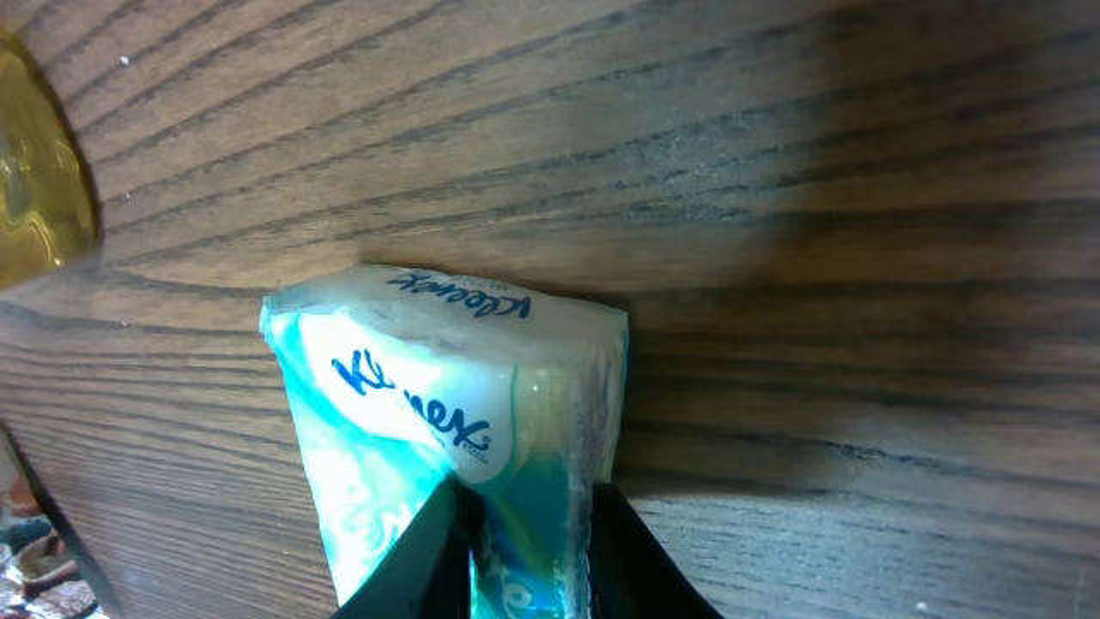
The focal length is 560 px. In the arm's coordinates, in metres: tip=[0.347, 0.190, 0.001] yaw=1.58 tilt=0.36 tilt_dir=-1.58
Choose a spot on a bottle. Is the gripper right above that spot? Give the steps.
Bottle: pixel (47, 217)
Spot straight below the gripper: (544, 511)
Offset right in the image ≈ -0.117 m
Offset up in the image ≈ 0.039 m
Image right, in the arm's axes = (cos(yaw), sin(yaw)) = (cos(1.58), sin(1.58)) = (-0.009, 1.000)
Image up, in the arm's axes = (-sin(yaw), cos(yaw)) = (-1.000, -0.009)
Move = offset right × image right + offset up × image up = -0.117 × (-0.009, 1.000) + 0.039 × (-1.000, -0.009) = (-0.038, -0.117) m
Target = tip + move = (0.347, 0.190) + (-0.038, -0.117) = (0.309, 0.073) m
Distance to move = √((-0.038)² + (-0.117)²) = 0.123 m
Lined up (within 0.02 m)? 0.123 ≥ 0.02, so no
